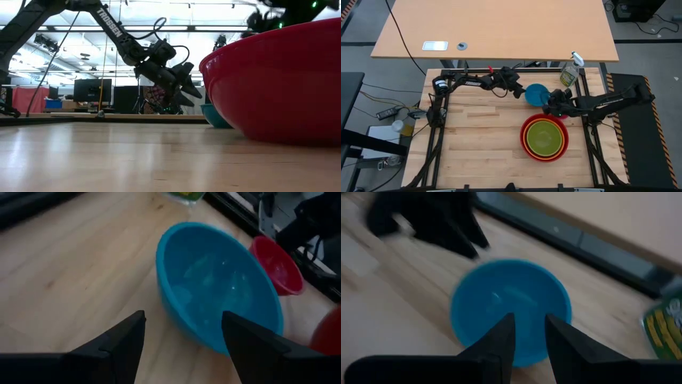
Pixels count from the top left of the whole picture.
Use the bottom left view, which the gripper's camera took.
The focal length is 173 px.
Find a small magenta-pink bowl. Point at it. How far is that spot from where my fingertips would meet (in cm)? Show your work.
Where the fingertips would meet: at (187, 319), depth ≈ 11.0 cm
Small magenta-pink bowl: at (277, 267), depth ≈ 31.3 cm
Ahead = object depth − fingertip depth = 31.3 − 11.0 = 20.3 cm
Right of the fingertips ≈ 18.3 cm
Down from the fingertips ≈ -6.1 cm
Straight-line distance = √(ahead² + right² + down²) = √(20.3² + 18.3² + (-6.1)²) = 28.0 cm
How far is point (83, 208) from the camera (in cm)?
20.4
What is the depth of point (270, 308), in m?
0.191
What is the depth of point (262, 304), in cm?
19.9
